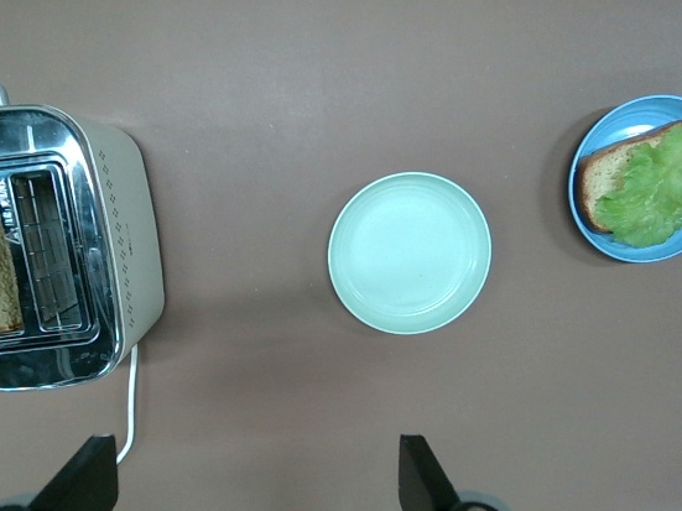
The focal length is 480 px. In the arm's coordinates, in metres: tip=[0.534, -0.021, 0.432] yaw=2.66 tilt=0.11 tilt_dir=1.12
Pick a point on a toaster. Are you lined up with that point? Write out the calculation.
Toaster: at (61, 177)
Where the gripper would land: (280, 245)
Error right in the image ~ -0.179 m
Error up in the image ~ 0.092 m
Image right, in the arm's axes = (cos(yaw), sin(yaw)) = (cos(2.66), sin(2.66)) = (-0.886, 0.463)
Image up, in the arm's axes = (-sin(yaw), cos(yaw)) = (-0.463, -0.886)
Move = error right * image right + error up * image up = -0.179 * (-0.886, 0.463) + 0.092 * (-0.463, -0.886) = (0.116, -0.164) m
New position = tip + move = (0.534, -0.021) + (0.116, -0.164) = (0.650, -0.185) m
Distance to move = sqrt(0.116**2 + (-0.164)**2) = 0.201 m
Lined up (within 0.02 m)? 0.201 >= 0.02, so no
